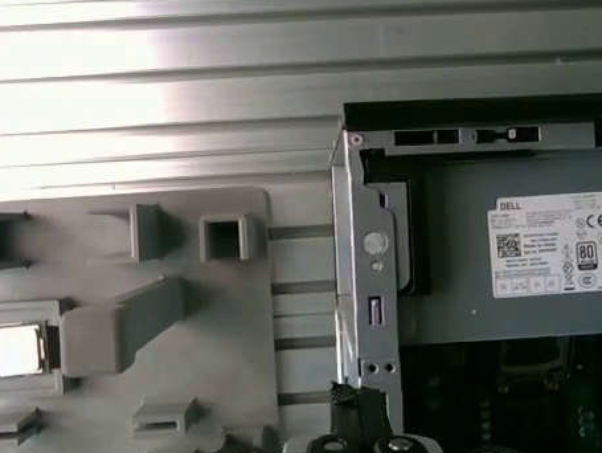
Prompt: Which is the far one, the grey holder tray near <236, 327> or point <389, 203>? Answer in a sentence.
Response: Of the grey holder tray near <236, 327> and point <389, 203>, the more distant from the viewpoint is the grey holder tray near <236, 327>.

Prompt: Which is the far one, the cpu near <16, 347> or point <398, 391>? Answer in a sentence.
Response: Of the cpu near <16, 347> and point <398, 391>, the more distant from the viewpoint is the cpu near <16, 347>.

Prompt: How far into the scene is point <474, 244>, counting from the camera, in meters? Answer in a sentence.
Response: Point <474, 244> sits 0.222 m from the camera.

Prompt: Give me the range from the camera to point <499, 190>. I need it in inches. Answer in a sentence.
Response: The range from the camera to point <499, 190> is 8.7 in.

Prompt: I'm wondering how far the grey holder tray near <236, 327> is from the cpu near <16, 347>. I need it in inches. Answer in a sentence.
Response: The distance of the cpu near <16, 347> from the grey holder tray near <236, 327> is about 5.9 in.

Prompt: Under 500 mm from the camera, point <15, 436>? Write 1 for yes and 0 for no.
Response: 1

